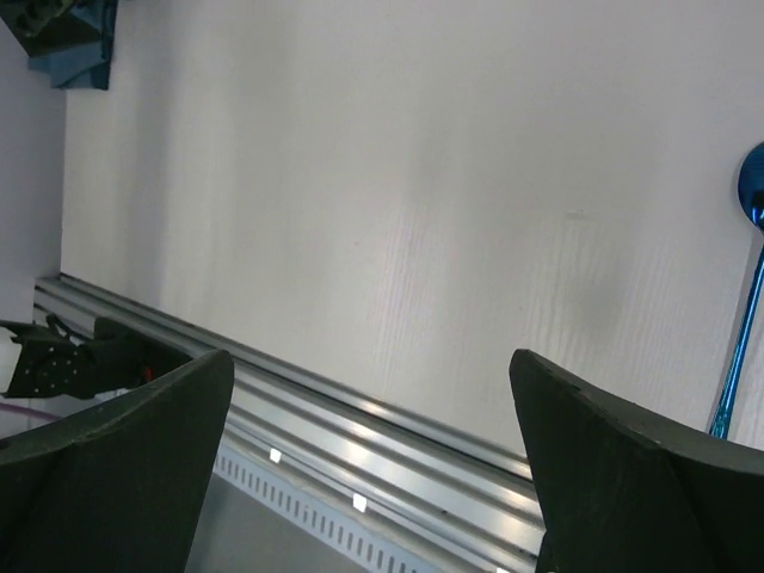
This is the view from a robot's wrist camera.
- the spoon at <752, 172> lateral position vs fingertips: Right 0.202 m.
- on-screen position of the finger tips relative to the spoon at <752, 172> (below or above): Below.
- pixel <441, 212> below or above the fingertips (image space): Above.
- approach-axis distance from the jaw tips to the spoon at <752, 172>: 0.126 m.
